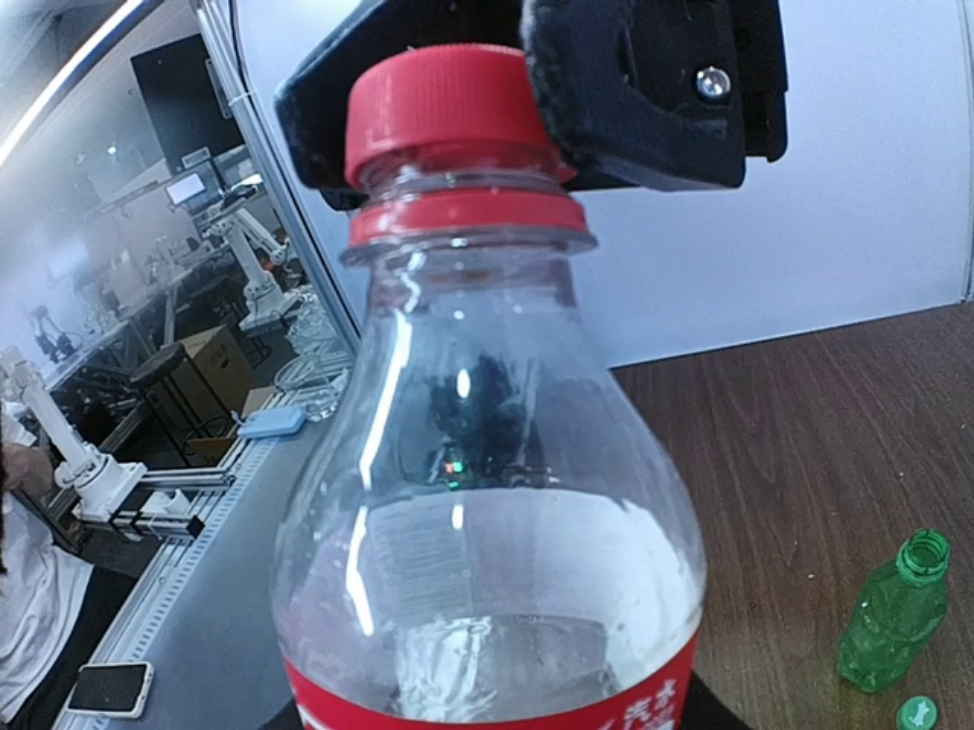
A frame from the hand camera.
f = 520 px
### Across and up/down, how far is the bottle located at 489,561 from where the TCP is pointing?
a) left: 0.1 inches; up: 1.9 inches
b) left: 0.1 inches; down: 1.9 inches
a

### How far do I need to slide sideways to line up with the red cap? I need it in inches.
left: 0.3 inches

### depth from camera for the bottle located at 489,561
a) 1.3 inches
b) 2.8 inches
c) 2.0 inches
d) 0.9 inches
c

